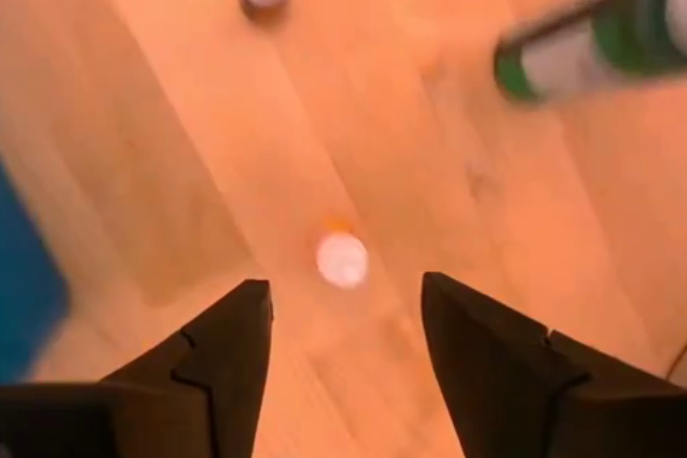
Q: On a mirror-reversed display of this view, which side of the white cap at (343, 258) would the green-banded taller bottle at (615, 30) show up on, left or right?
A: left
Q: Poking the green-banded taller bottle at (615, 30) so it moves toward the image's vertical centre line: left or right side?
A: right
